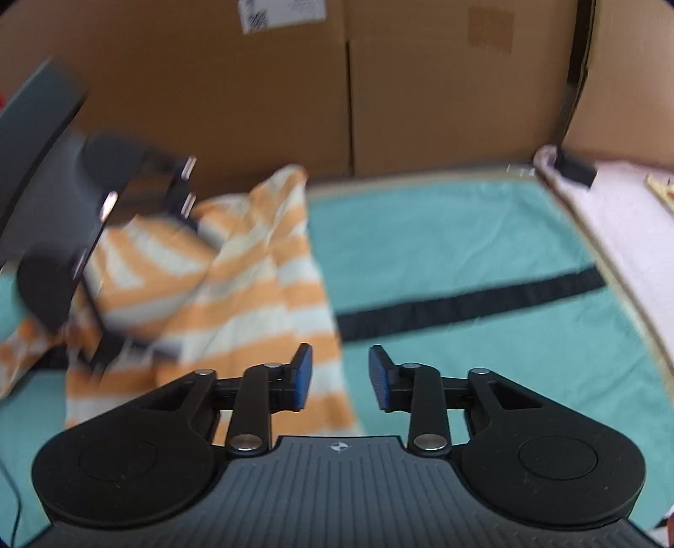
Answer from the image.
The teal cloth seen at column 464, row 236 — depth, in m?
The teal cloth seen at column 464, row 236 sits about 0.304 m away.
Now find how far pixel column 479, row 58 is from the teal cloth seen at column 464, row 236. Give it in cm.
About 21.8 cm apart.
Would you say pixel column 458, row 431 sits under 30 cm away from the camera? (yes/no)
yes
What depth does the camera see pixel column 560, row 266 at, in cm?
Depth: 27.4 cm.
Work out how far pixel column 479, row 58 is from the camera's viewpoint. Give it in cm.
Maybe 27.5 cm.
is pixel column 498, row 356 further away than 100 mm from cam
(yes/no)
yes
